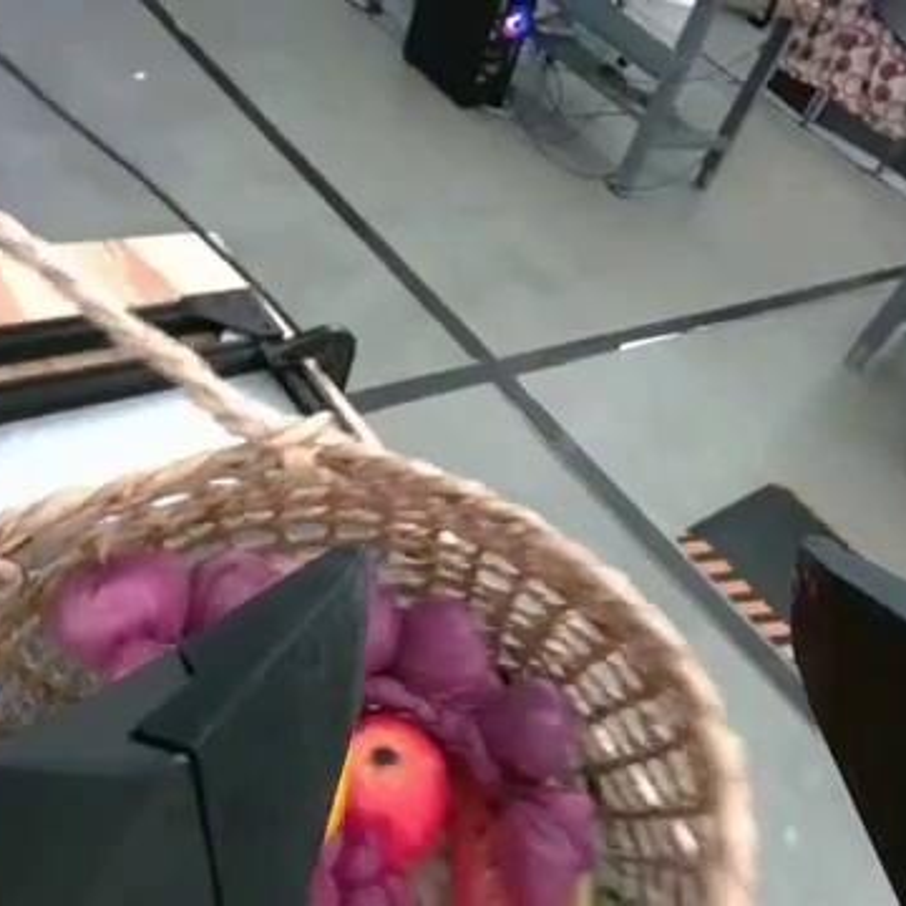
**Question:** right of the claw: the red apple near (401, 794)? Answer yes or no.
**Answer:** No.

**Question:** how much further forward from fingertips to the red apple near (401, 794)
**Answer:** About 6.4 in.

